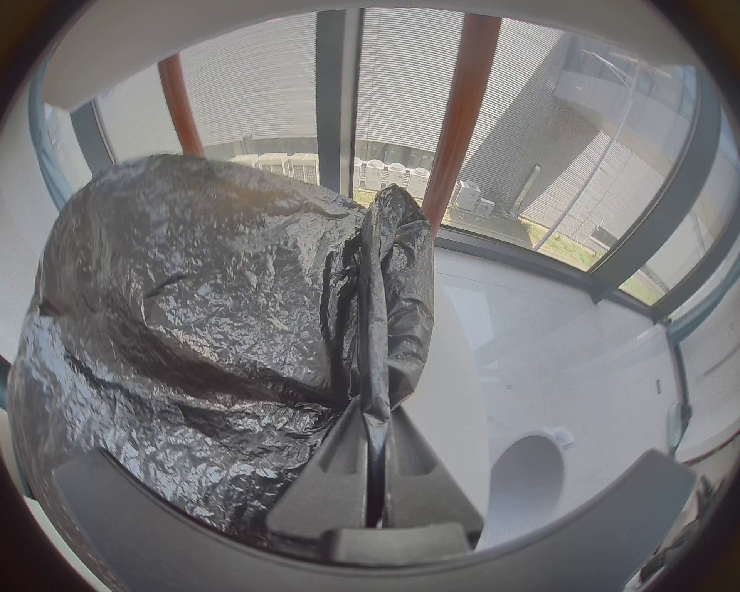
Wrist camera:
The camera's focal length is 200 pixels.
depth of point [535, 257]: 0.796 m
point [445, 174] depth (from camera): 0.154 m
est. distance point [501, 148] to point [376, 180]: 0.455 m
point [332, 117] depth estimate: 0.382 m
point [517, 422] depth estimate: 0.471 m
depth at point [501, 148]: 0.497 m
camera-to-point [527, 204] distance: 0.631 m
